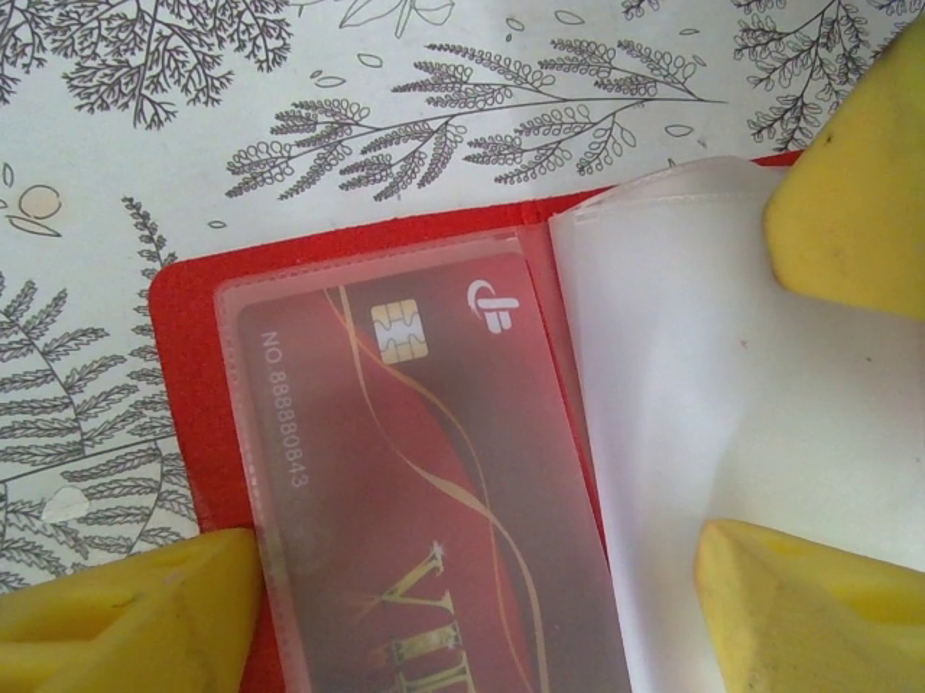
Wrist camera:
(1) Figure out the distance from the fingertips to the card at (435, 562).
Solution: About 0.8 cm from the card at (435, 562).
